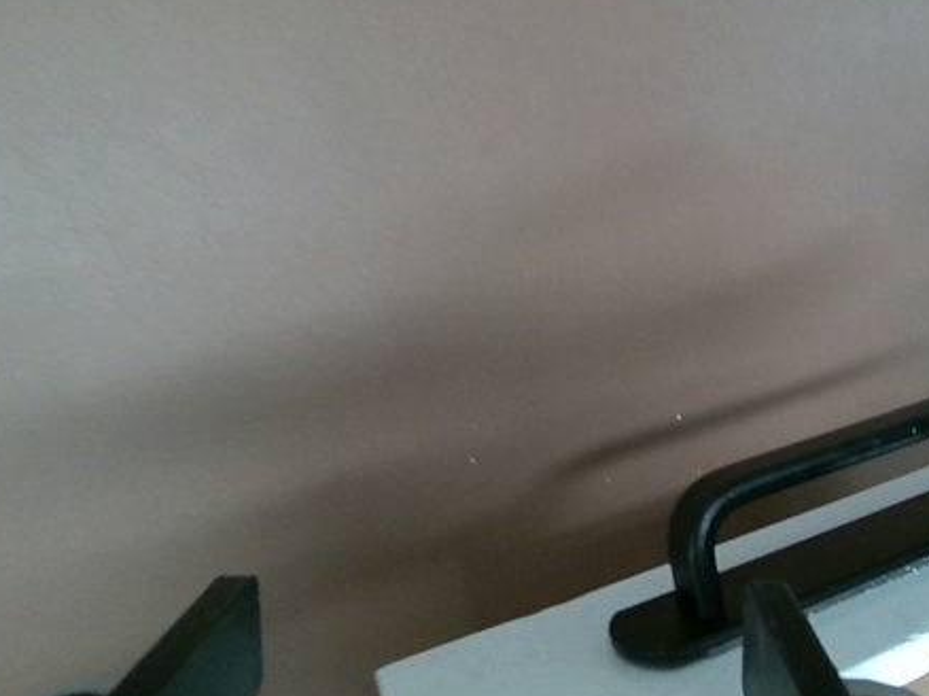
Depth-wise, along the approach, the black handle seen at (x=688, y=622) lies in front of the fingers by 3.6 cm.
Aligning the claw with the black handle seen at (x=688, y=622) in the gripper's frame takes 4.3 cm to the right and 2.4 cm down.
